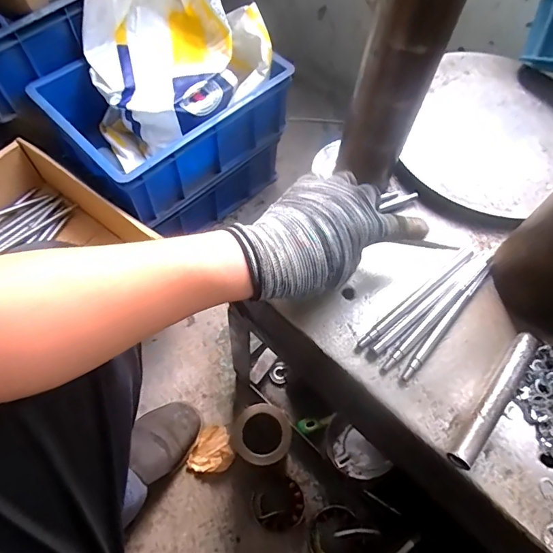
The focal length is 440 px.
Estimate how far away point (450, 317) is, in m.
0.423
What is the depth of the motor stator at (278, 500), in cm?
73.3
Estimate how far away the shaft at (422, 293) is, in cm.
44.3
